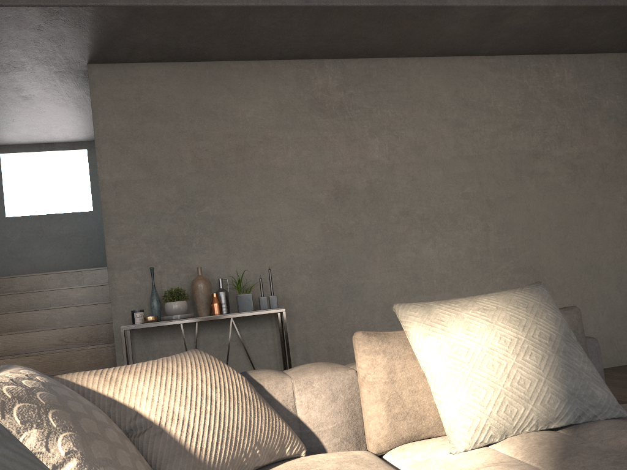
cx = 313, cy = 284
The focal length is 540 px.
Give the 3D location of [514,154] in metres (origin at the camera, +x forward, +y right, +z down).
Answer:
(4.58, 1.70, -1.10)

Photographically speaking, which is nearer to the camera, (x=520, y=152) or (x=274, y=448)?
(x=274, y=448)

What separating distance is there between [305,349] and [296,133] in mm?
1680

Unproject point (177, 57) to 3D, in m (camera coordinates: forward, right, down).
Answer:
(4.01, -1.00, -1.69)

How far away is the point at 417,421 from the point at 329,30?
3.18m

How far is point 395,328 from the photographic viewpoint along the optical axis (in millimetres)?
4265

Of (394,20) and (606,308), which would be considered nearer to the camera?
(394,20)

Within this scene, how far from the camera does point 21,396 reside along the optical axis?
3.00ft

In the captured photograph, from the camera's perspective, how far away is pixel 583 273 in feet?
15.2

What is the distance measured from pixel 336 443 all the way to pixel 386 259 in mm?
2779

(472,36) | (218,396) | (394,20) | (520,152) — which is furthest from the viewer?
(520,152)

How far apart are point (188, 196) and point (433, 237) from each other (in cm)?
195

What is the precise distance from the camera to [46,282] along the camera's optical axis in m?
5.07

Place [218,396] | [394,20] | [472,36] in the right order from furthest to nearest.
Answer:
[472,36], [394,20], [218,396]

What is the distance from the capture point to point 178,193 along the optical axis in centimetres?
401

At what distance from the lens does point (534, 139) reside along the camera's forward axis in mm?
4629

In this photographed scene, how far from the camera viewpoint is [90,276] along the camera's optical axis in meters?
5.15

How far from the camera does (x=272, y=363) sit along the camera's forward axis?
406cm

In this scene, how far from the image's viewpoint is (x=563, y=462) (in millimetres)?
1195

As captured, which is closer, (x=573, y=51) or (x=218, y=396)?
(x=218, y=396)

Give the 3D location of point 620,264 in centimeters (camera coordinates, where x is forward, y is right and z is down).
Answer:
(471, 267, -18)

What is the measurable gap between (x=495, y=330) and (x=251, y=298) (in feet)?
8.21

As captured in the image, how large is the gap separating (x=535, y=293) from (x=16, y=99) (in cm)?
438
